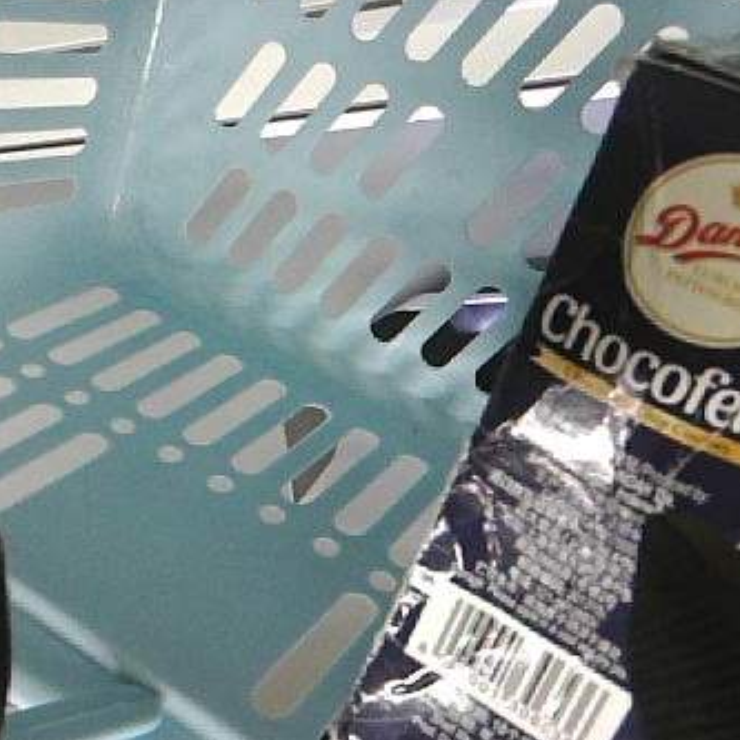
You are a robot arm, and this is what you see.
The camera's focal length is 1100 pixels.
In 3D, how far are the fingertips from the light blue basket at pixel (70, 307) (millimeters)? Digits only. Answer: 246
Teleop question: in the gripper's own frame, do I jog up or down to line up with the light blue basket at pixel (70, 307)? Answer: down
